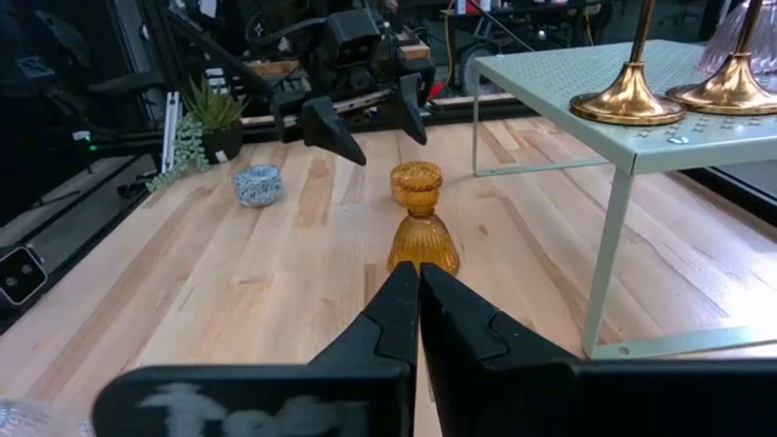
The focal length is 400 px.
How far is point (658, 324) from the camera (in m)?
0.299
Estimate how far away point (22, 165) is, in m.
0.638
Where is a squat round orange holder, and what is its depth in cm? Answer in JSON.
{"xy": [421, 244], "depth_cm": 36.9}
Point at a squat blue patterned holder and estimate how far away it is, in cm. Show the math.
Pixel: (257, 183)
Endpoints: (234, 190), (281, 181)
Span in pixels = √((281 − 234)² + (190 − 181)²) = 48 px
Actual span ≈ 6.1 cm
Distance from the camera = focal length × actual span / span in pixels = 400 × 6.1 / 48 = 50.8 cm
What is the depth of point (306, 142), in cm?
41.6
